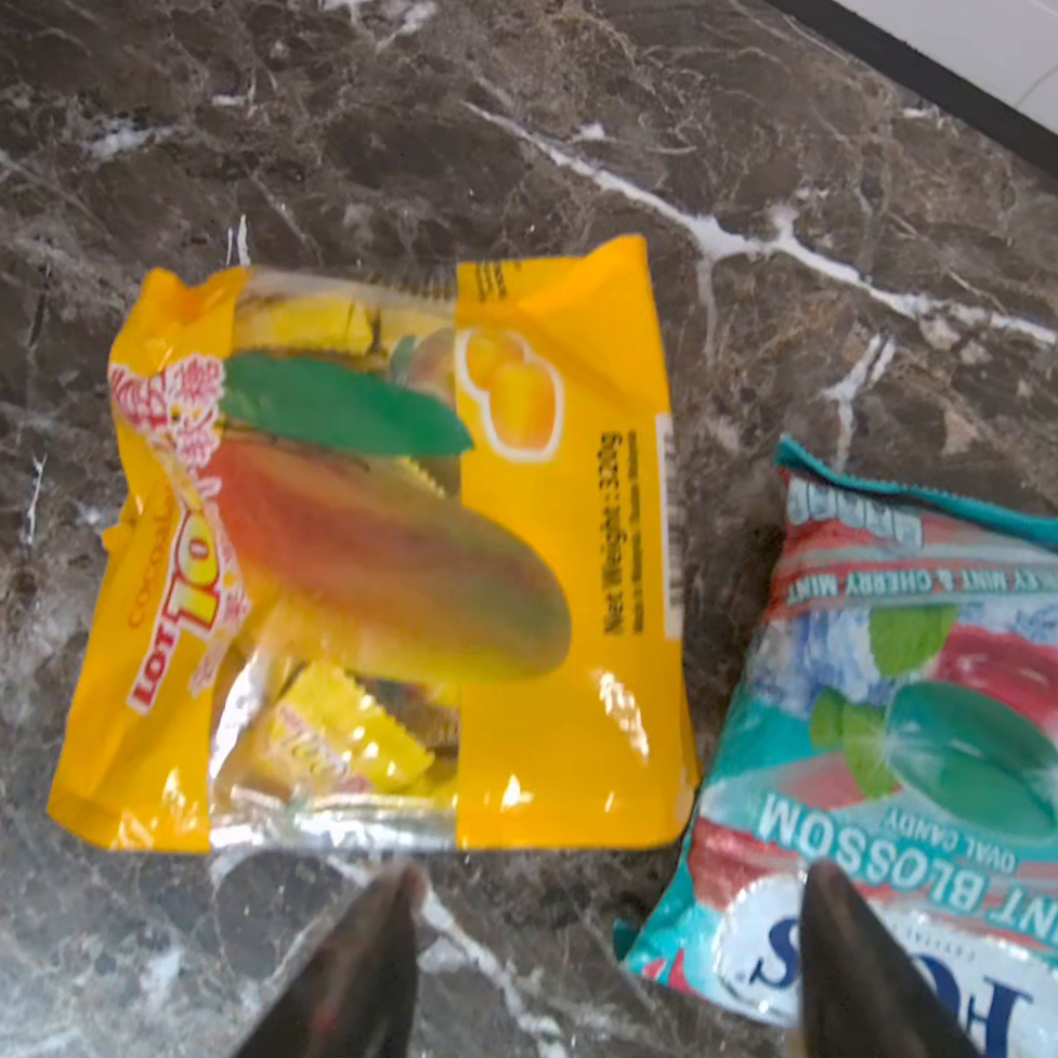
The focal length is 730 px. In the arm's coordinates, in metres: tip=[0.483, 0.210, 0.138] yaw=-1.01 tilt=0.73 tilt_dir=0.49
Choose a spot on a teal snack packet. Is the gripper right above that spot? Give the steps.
Teal snack packet: pixel (935, 750)
Going straight down, the gripper lands at: (580, 828)
Error right in the picture ≈ 0.092 m
Error up in the picture ≈ 0.012 m
Picture right, in the arm's axes = (cos(yaw), sin(yaw)) = (cos(-1.01), sin(-1.01)) = (0.532, -0.847)
Picture up, in the arm's axes = (-sin(yaw), cos(yaw)) = (0.847, 0.532)
Move = error right × picture right + error up × picture up = 0.092 × (0.532, -0.847) + 0.012 × (0.847, 0.532) = (0.059, -0.072) m
New position = tip + move = (0.483, 0.210) + (0.059, -0.072) = (0.542, 0.138) m
Distance to move = √(0.059² + (-0.072)²) = 0.093 m
Lined up (within 0.02 m)? 0.093 ≥ 0.02, so no
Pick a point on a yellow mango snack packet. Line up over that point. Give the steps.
Yellow mango snack packet: pixel (386, 638)
Going straight down, the gripper lands at: (580, 828)
Error right in the picture ≈ -0.040 m
Error up in the picture ≈ 0.037 m
Picture right, in the arm's axes = (cos(yaw), sin(yaw)) = (cos(-1.01), sin(-1.01)) = (0.532, -0.847)
Picture up, in the arm's axes = (-sin(yaw), cos(yaw)) = (0.847, 0.532)
Move = error right × picture right + error up × picture up = -0.040 × (0.532, -0.847) + 0.037 × (0.847, 0.532) = (0.010, 0.054) m
New position = tip + move = (0.483, 0.210) + (0.010, 0.054) = (0.493, 0.264) m
Distance to move = √(0.010² + 0.054²) = 0.055 m
Lined up already (within 0.02 m)? 0.055 ≥ 0.02, so no
